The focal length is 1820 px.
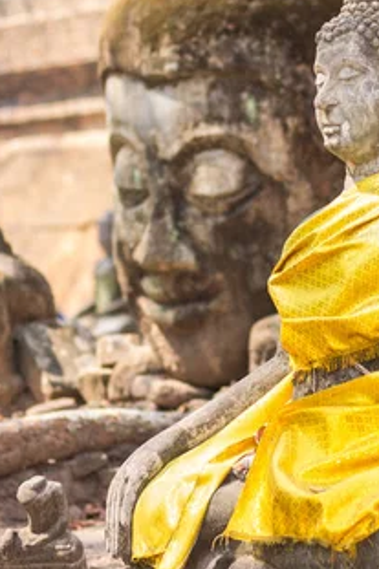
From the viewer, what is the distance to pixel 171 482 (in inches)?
177

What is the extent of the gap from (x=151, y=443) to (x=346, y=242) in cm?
79

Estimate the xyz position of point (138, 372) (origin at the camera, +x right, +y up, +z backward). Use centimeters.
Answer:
(-22, -37, -774)

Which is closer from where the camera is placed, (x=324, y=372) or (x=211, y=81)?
(x=324, y=372)

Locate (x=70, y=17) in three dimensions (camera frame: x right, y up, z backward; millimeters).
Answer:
(-751, 1685, -11479)

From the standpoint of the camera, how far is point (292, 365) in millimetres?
4532

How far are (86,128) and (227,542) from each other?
7.56m

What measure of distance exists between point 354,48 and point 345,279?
0.61 metres

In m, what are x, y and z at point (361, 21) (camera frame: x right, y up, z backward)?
(0.42, 0.65, -4.47)

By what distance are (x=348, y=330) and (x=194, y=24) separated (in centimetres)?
327

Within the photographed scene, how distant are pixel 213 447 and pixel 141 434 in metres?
2.42

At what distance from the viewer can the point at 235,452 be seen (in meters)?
4.56

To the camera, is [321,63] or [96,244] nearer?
[321,63]

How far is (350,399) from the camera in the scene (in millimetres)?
4190

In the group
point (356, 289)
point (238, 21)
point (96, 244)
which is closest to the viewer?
point (356, 289)

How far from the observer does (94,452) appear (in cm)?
694

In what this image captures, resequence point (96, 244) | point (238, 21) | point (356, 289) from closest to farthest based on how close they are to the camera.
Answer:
point (356, 289)
point (238, 21)
point (96, 244)

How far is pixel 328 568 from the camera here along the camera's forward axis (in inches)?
160

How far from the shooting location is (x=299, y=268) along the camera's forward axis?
14.3ft

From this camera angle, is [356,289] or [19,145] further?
[19,145]

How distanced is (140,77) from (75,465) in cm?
161

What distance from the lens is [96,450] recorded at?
6950 millimetres

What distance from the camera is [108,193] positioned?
11448mm
